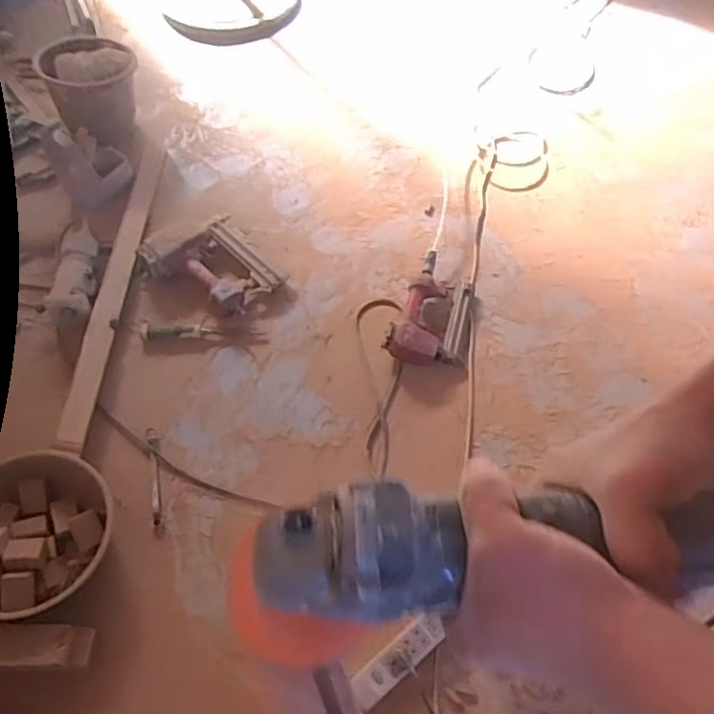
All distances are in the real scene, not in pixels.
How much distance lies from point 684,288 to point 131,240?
4.188 ft

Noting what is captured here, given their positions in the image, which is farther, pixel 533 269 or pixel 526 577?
pixel 533 269

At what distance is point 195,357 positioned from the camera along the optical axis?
51.81 inches

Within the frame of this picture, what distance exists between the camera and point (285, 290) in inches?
55.34

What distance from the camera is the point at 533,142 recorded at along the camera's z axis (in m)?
1.72

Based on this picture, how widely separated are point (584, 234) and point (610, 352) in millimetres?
335

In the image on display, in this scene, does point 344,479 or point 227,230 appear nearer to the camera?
point 344,479

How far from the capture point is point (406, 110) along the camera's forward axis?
175.1 cm

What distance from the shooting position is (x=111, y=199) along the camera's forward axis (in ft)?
4.83

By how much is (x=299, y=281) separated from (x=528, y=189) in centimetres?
65.3

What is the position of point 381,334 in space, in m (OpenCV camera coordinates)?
(0.052, -0.048, 1.371)

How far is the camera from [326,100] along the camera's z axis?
1.93 meters

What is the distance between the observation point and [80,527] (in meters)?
1.08

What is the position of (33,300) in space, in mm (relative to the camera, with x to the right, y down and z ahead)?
(-693, -122, 1375)

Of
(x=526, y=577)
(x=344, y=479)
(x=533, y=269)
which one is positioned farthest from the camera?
(x=533, y=269)

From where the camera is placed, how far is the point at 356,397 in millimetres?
1301

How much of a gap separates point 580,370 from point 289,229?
74.3cm

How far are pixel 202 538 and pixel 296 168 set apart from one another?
0.95m

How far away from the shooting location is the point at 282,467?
120.8 centimetres

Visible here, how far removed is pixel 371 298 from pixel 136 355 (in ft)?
1.70

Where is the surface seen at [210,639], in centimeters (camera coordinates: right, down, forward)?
(-24.6, 47.4, 107.4)

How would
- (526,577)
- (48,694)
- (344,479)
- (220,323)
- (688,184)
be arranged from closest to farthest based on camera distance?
1. (526,577)
2. (48,694)
3. (344,479)
4. (220,323)
5. (688,184)
